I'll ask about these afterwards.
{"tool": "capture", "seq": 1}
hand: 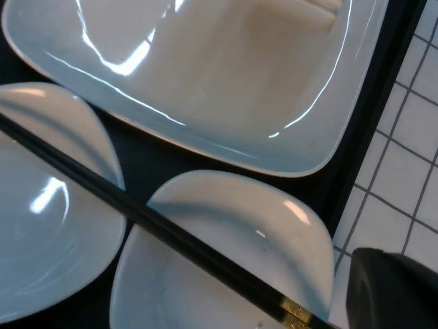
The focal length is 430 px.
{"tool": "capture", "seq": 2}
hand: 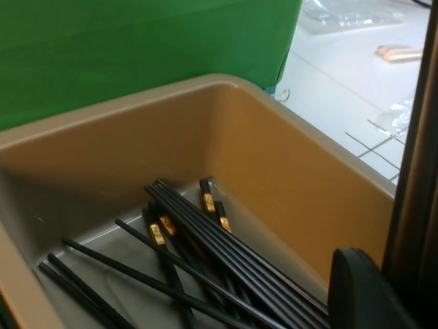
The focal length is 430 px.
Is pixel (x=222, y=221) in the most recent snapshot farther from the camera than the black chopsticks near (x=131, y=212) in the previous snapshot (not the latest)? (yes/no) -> yes
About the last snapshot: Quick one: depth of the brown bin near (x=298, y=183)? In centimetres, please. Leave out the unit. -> 32.4
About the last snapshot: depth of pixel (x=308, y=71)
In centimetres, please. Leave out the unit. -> 56.0
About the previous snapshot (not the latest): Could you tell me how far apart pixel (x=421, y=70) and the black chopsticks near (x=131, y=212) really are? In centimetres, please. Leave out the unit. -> 25.1
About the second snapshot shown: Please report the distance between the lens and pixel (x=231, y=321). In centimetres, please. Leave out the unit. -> 27.4
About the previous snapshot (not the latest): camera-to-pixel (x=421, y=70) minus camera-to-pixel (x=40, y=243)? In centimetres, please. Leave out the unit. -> 8.5
